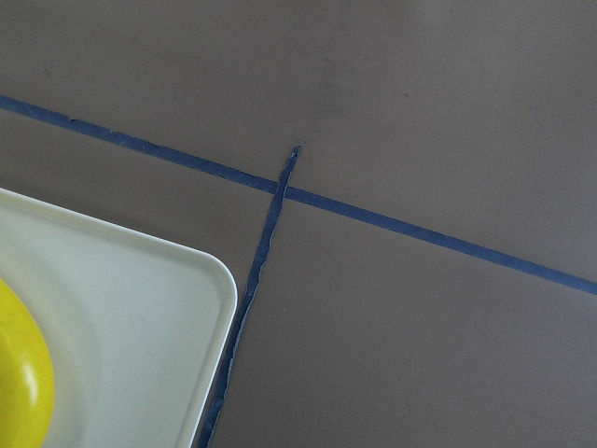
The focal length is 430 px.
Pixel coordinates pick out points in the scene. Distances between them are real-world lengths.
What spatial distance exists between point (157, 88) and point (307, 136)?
0.12m

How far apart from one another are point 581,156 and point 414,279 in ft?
0.63

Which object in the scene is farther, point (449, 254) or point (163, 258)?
point (449, 254)

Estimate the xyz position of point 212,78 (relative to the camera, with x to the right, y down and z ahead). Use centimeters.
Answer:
(-6.9, -11.8, 34.6)

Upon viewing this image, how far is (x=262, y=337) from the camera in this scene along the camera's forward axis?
327mm

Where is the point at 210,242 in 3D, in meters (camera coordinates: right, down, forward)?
(-0.067, 0.012, 0.330)

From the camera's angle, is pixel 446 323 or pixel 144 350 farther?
pixel 446 323

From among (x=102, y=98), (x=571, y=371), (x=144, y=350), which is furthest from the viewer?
(x=571, y=371)

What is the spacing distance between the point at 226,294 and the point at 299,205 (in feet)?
0.29

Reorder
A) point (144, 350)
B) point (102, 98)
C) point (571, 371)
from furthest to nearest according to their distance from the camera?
1. point (571, 371)
2. point (102, 98)
3. point (144, 350)

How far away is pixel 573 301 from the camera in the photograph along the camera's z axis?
0.36 meters

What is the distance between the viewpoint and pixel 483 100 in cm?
37.6

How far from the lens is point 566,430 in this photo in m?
0.35

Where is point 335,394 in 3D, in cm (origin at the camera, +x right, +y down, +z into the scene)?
(2.8, 12.7, 32.9)

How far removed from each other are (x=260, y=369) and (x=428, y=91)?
0.873 feet

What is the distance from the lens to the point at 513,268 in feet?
1.19

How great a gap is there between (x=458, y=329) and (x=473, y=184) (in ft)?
0.40

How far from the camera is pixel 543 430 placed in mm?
347

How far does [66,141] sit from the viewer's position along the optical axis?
0.33 m

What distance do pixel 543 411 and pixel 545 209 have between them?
166mm

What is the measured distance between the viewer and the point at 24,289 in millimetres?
308

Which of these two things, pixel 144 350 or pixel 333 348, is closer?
pixel 144 350

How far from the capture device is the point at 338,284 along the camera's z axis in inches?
13.38
